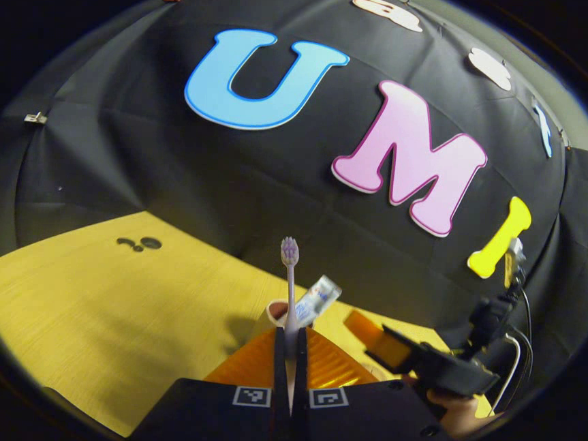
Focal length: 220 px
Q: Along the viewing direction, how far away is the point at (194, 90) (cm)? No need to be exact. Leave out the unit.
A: 36
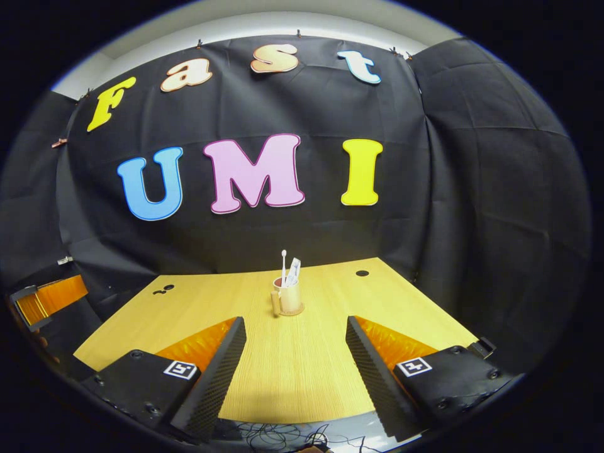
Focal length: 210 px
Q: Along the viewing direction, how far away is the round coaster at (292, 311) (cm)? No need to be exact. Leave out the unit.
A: 57
